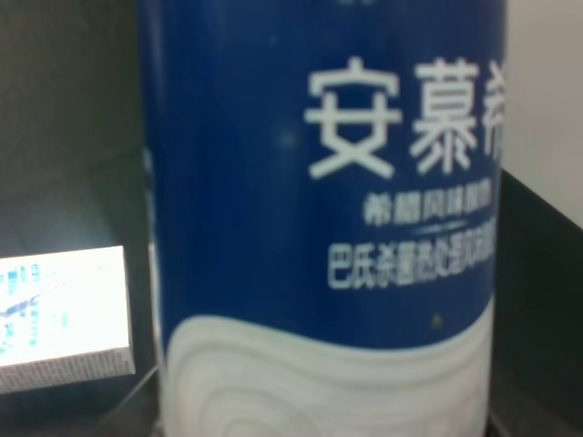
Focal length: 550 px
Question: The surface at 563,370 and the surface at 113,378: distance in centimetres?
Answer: 32.8 cm

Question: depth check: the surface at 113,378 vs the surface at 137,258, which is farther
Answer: The surface at 137,258

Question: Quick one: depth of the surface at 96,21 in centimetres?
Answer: 52.3 cm

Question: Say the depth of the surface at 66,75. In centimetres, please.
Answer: 48.0 cm

